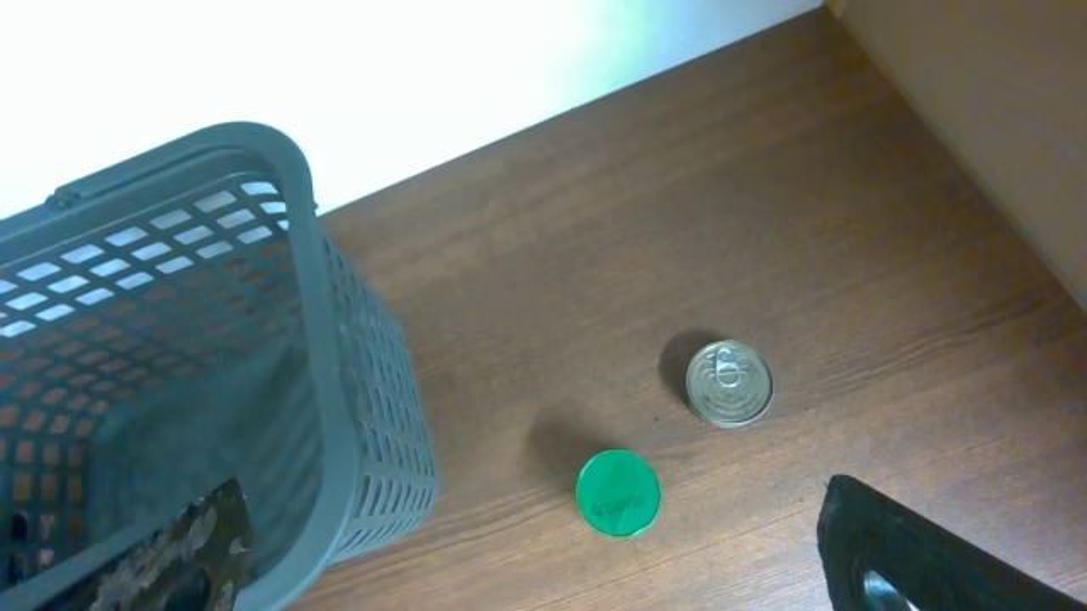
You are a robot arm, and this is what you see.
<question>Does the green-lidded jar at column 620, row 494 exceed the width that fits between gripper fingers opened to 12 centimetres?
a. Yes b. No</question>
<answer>b</answer>
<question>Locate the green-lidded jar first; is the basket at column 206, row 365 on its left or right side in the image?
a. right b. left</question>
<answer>b</answer>
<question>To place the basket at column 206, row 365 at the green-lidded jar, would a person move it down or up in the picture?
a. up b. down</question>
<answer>b</answer>
